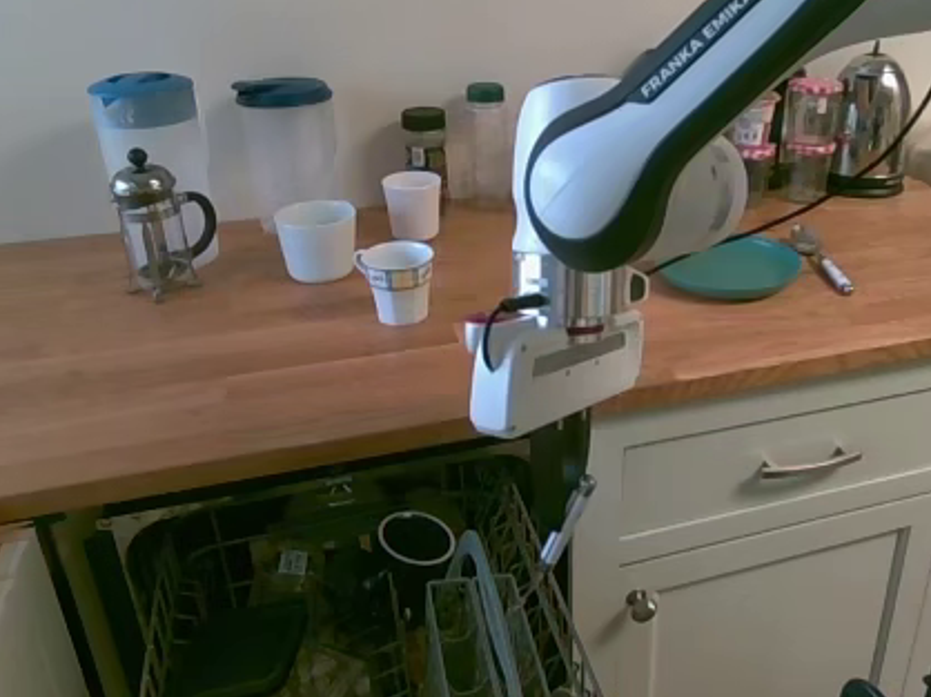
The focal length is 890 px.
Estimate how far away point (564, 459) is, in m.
0.701
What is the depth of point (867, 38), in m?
0.496
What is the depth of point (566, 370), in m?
0.678
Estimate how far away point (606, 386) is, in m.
0.731
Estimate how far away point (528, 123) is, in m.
0.654
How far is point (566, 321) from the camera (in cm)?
67.0
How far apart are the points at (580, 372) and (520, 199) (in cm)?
14.4
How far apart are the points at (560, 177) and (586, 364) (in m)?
0.213
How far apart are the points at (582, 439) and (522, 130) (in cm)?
25.3
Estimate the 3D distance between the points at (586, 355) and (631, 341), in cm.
6.7
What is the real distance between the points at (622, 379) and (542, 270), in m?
0.149
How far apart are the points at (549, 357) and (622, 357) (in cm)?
11.0
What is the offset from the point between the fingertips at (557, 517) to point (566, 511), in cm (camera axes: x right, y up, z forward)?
0.7, 0.5, 0.1
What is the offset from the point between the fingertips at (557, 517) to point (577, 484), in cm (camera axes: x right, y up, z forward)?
1.6, 2.7, 0.0
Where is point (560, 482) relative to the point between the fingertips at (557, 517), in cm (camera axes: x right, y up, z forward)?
0.1, 3.4, -2.4
